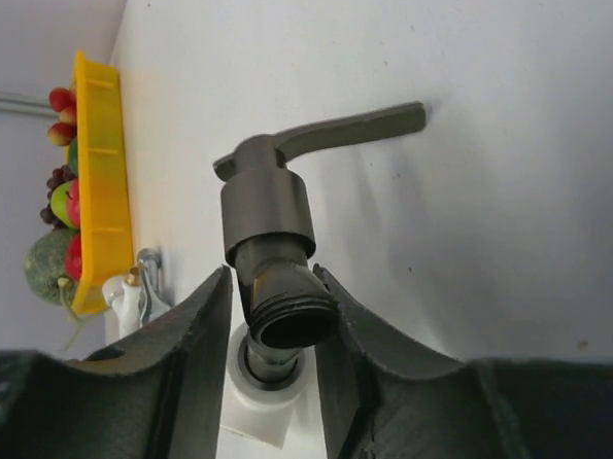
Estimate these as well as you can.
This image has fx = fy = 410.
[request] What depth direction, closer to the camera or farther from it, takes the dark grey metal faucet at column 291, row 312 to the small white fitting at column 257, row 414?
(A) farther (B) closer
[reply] (A) farther
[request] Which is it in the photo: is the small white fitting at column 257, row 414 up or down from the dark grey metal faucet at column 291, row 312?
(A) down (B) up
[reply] (A) down
